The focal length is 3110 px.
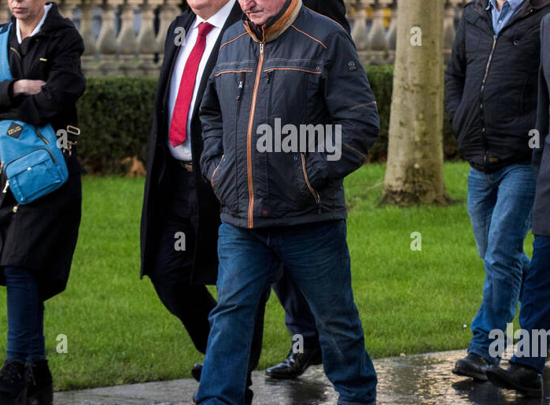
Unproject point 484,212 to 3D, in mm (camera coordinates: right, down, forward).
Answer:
(1014, 48, 15064)

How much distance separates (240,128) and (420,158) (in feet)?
41.0

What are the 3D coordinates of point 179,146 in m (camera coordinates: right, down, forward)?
(-0.40, -0.24, 13.07)

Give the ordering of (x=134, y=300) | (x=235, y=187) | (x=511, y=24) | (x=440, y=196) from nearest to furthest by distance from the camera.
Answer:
(x=235, y=187) < (x=511, y=24) < (x=134, y=300) < (x=440, y=196)

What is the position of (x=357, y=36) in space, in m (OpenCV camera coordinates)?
(0.84, -1.68, 31.59)

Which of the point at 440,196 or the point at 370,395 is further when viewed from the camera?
the point at 440,196

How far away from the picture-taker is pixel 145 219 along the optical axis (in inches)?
518

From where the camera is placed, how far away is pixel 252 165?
11750 mm

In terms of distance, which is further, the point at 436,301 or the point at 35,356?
the point at 436,301

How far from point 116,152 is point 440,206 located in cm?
421

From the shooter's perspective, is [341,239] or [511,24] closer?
[341,239]

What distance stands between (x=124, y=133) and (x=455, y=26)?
252 inches

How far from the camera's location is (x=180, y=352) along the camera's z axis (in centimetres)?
1576

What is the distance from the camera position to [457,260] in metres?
20.8

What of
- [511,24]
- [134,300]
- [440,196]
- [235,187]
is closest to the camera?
[235,187]

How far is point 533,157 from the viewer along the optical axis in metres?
14.5

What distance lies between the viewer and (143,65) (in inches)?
1165

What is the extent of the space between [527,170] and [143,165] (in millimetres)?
13670

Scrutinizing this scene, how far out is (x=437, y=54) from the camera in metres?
24.2

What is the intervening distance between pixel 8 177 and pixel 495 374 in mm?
2358

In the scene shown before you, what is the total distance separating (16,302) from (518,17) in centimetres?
282

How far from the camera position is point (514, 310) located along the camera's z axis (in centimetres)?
1457

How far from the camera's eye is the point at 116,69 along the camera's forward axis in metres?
29.1
